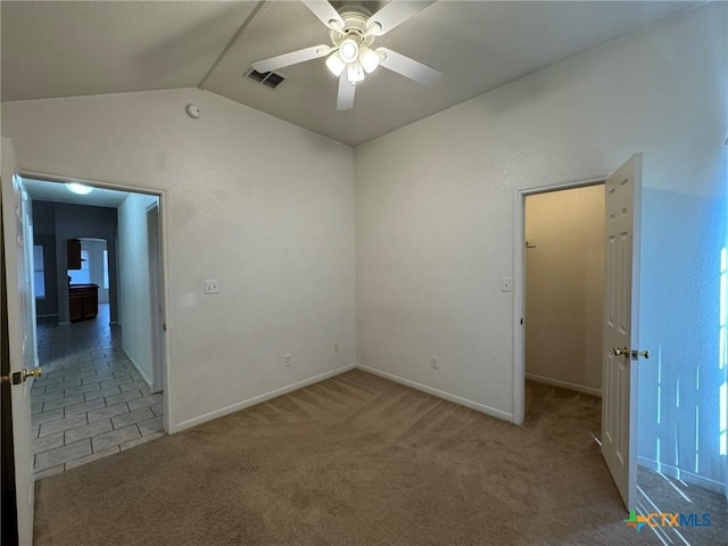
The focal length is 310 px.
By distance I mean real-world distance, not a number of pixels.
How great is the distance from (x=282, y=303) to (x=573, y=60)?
3.31 meters

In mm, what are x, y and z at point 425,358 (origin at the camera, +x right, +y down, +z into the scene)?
(680, 942, 3363)

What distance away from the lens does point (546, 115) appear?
8.14 feet

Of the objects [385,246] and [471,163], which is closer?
[471,163]

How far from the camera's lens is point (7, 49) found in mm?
1467

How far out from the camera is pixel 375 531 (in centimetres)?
163

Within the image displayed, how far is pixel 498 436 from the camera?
8.23 ft

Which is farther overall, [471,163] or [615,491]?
[471,163]

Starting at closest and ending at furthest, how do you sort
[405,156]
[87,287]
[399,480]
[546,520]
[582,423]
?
1. [546,520]
2. [399,480]
3. [582,423]
4. [405,156]
5. [87,287]

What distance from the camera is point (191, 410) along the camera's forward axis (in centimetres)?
269

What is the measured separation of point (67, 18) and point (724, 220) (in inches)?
146

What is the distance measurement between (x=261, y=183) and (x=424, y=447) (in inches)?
111

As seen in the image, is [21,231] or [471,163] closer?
[21,231]

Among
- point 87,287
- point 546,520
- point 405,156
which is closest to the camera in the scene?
point 546,520

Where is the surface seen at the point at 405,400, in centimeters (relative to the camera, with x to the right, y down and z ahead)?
(43, 132, 317)

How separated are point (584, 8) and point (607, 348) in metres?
2.19

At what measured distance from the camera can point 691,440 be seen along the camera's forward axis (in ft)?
6.48

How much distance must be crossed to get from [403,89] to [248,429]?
3249 millimetres

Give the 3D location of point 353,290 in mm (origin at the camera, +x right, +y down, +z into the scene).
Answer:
(-145, 236, 4105)

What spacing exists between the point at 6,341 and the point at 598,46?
4.10 metres

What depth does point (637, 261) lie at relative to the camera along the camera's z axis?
1.68 m

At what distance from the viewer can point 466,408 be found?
299cm

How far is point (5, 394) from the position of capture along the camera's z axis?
5.79ft
